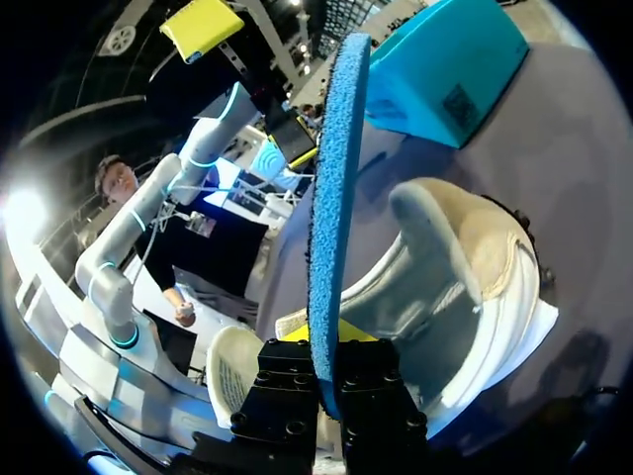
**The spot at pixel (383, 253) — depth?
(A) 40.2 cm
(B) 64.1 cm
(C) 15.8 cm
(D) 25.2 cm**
(D) 25.2 cm

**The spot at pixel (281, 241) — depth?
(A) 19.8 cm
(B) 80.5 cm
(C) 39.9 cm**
(B) 80.5 cm

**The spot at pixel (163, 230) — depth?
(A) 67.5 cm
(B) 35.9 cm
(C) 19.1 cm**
(A) 67.5 cm

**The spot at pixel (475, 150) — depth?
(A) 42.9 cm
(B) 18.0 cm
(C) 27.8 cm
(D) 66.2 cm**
(B) 18.0 cm

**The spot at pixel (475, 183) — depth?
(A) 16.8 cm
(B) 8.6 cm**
(A) 16.8 cm

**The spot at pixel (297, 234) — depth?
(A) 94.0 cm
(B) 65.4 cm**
(B) 65.4 cm

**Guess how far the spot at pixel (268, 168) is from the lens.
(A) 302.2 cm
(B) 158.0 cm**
(A) 302.2 cm

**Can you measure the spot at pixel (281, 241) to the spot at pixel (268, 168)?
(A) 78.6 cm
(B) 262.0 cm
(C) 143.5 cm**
(B) 262.0 cm

